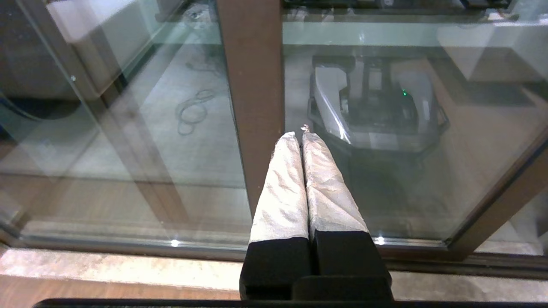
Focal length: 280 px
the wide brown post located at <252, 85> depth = 0.36m.
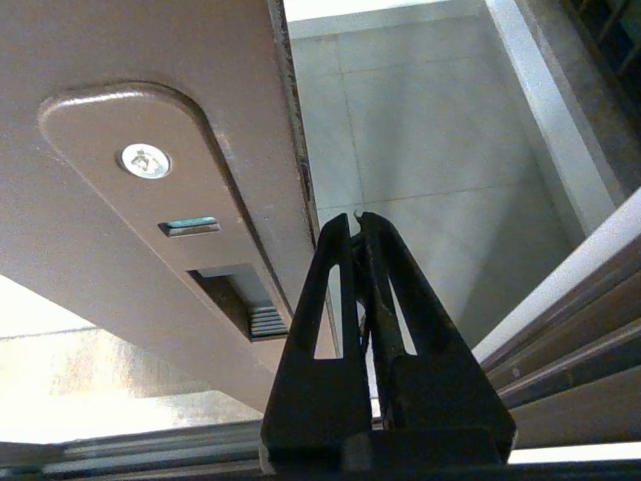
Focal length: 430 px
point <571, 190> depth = 1.24m.
